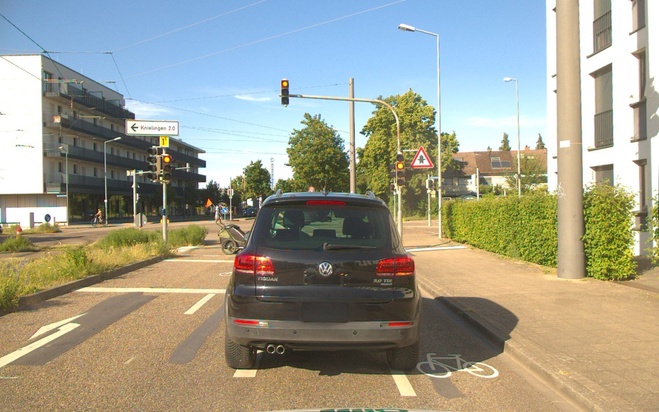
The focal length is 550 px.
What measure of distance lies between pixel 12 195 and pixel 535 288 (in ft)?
197

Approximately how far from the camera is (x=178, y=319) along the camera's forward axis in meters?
7.57

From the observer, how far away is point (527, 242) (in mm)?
13995

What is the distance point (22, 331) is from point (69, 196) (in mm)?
53971

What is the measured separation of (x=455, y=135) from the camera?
51.4 metres

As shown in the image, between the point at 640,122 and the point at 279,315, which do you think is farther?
the point at 640,122

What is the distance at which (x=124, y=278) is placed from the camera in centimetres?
1176

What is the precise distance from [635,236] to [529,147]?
229 feet

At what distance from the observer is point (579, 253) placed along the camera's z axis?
35.1 feet

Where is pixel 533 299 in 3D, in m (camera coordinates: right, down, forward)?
(3.06, 1.42, 8.52)

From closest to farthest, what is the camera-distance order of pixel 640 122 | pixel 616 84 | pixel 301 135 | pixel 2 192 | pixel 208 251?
pixel 640 122
pixel 616 84
pixel 208 251
pixel 2 192
pixel 301 135

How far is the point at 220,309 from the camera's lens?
8.35 m

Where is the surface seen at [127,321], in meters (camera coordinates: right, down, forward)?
(-2.77, 1.51, 7.38)

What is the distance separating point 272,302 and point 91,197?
251ft

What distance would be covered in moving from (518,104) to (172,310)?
27588 mm

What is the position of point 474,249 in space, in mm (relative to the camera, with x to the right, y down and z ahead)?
(4625, 1459, 18308)

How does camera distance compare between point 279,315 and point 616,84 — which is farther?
point 616,84

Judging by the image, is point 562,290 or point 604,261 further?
point 604,261

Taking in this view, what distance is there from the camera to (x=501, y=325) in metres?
6.86

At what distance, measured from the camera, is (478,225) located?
59.9 feet

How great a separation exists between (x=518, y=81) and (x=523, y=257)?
65.1ft

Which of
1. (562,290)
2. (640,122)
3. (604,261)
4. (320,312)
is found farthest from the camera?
(640,122)

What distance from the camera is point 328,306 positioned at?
4645 millimetres
